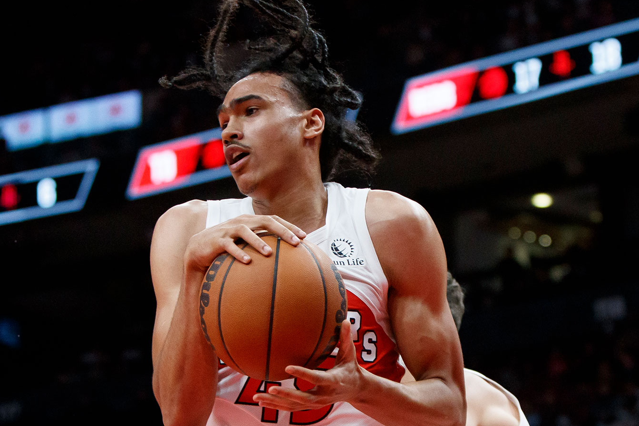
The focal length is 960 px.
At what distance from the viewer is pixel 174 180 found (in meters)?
13.7

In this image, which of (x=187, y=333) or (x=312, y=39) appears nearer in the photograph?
(x=187, y=333)

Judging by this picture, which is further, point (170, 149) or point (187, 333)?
point (170, 149)

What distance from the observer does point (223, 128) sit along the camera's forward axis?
257 cm

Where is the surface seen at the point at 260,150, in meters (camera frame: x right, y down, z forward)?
(-0.15, -0.16, 2.50)

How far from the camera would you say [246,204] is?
2610mm

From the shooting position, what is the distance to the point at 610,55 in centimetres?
1124

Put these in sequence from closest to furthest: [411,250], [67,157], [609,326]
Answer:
[411,250], [609,326], [67,157]

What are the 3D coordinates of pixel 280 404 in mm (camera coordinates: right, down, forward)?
(-76, 373, 1859)

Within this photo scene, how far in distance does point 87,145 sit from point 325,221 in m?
13.4

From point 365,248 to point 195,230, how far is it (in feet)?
1.50

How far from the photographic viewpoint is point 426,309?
239cm

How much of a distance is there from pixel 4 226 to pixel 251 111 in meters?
13.7

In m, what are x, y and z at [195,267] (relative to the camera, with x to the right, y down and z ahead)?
(-0.27, 0.12, 2.09)

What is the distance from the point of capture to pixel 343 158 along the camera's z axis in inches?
117

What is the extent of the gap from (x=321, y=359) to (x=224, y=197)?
11638mm

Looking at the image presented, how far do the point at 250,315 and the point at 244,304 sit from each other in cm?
3

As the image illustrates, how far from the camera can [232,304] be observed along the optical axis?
1979 millimetres

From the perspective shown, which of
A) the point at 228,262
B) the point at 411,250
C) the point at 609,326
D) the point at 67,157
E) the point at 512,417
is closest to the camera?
the point at 228,262

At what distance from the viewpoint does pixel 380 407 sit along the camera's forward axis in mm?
2075

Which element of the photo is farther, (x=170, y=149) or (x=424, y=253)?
(x=170, y=149)

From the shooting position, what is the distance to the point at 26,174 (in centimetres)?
1488

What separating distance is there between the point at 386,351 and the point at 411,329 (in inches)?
4.4
